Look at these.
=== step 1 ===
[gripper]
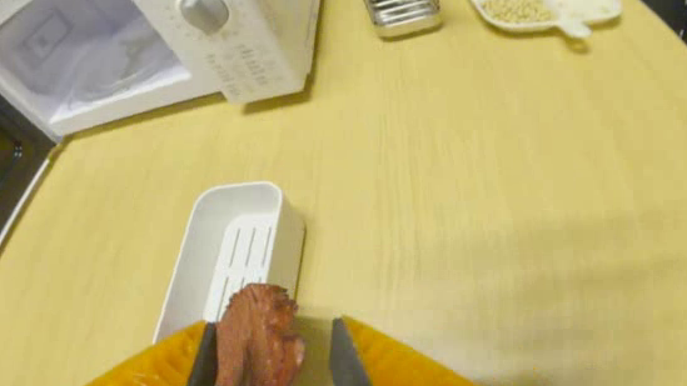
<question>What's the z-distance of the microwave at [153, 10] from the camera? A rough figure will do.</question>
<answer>It's about 27 cm away.</answer>
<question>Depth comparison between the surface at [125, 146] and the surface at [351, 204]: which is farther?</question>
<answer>That would be the surface at [125, 146].</answer>
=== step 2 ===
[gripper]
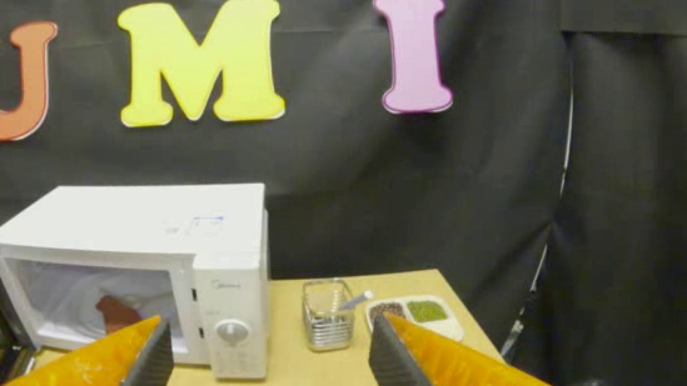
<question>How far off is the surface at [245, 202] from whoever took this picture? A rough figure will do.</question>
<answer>That's 66 cm.</answer>
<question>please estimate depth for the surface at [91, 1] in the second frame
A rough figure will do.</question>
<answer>Maybe 67 cm.</answer>
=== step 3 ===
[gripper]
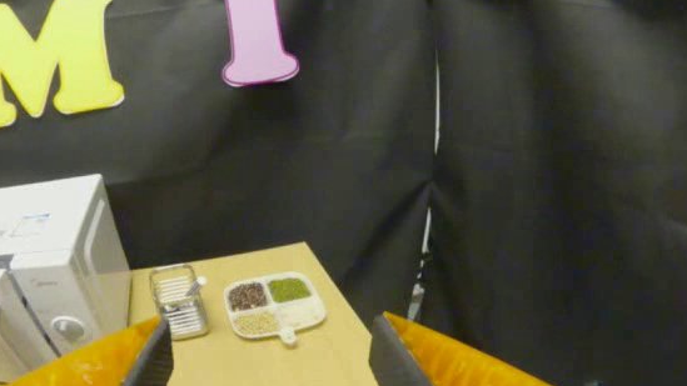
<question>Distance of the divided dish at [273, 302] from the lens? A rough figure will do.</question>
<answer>69 cm, roughly.</answer>
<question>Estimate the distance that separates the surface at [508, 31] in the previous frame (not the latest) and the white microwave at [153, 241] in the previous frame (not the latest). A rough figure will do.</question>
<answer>roughly 95 cm</answer>
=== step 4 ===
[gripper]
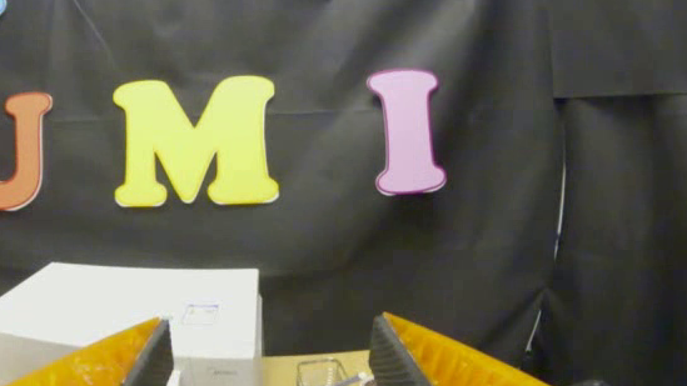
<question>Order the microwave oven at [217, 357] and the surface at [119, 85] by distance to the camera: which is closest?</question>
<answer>The microwave oven at [217, 357], I think.</answer>
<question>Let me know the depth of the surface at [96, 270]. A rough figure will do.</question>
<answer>Approximately 66 cm.</answer>
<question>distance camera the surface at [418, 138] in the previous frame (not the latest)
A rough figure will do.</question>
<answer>Approximately 106 cm.</answer>
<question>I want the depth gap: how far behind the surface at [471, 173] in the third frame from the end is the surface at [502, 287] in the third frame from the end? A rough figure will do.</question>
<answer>The gap is 18 cm.</answer>
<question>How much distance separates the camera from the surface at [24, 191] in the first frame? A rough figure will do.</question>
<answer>Approximately 41 cm.</answer>
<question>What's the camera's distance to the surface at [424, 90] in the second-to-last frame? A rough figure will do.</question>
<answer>It's roughly 101 cm from the lens.</answer>
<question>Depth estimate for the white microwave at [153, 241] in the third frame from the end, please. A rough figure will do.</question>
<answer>About 48 cm from the camera.</answer>
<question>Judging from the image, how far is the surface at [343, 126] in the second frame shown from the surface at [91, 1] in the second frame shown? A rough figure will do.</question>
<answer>Estimated: 67 cm.</answer>
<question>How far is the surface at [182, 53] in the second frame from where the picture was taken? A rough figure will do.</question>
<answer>About 77 cm from the camera.</answer>
